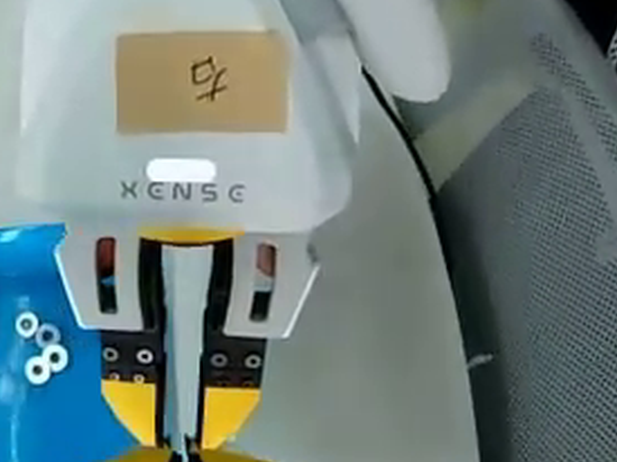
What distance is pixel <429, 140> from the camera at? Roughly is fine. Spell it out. thirty-nine centimetres
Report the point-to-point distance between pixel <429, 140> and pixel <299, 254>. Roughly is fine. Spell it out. twenty-seven centimetres
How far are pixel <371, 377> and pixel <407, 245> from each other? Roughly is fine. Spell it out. nine centimetres
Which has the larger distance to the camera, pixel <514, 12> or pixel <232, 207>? pixel <514, 12>
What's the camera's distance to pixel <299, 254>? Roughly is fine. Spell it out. fifteen centimetres
